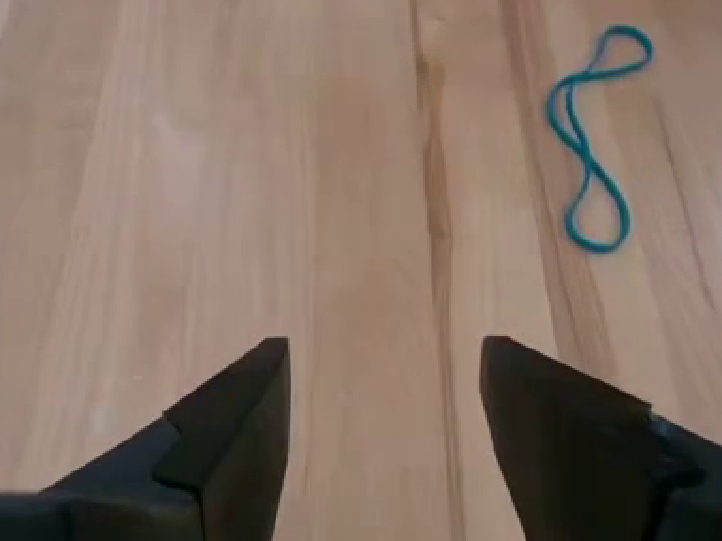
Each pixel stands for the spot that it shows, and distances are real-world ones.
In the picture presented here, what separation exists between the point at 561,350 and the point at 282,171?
13.0 centimetres

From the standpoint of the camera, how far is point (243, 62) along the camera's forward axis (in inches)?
10.72

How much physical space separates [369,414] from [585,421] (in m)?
0.145

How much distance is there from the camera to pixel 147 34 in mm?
270

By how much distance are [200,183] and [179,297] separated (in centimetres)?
5.0

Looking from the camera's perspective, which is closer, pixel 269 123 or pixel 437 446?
pixel 437 446

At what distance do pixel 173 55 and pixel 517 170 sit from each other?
16.1 cm

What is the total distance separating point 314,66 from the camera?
0.911 ft

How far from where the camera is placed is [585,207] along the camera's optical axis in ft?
0.880

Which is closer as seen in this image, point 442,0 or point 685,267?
point 685,267

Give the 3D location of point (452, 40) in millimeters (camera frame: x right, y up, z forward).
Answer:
(44, 113, 300)

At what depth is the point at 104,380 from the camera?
7.96 inches

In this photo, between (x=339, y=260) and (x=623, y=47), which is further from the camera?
(x=623, y=47)

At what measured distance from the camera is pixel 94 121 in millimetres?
246

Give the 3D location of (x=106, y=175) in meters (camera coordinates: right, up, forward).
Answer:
(-0.101, 0.038, 0.236)

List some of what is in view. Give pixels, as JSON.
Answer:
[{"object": "teal band", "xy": [578, 143]}]

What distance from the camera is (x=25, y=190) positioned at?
22.7 centimetres

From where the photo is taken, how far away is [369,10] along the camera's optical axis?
11.79 inches
